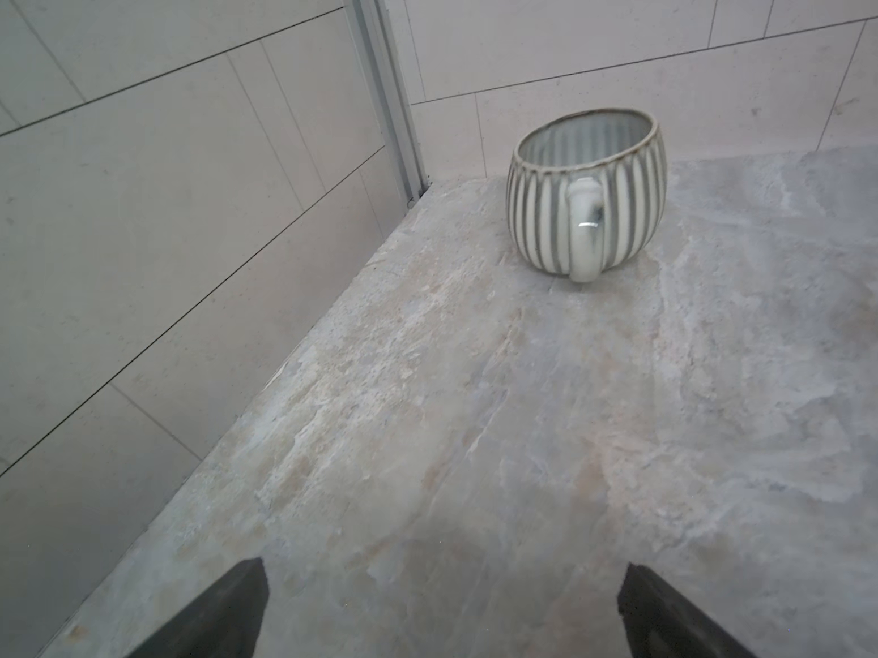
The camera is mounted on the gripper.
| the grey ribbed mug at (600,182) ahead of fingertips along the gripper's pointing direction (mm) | 168 |
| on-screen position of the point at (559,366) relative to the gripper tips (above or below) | above |
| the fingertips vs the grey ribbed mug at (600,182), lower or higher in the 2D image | lower |
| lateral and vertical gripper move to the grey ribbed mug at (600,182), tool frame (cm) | 8.7 right, then 7.2 up |
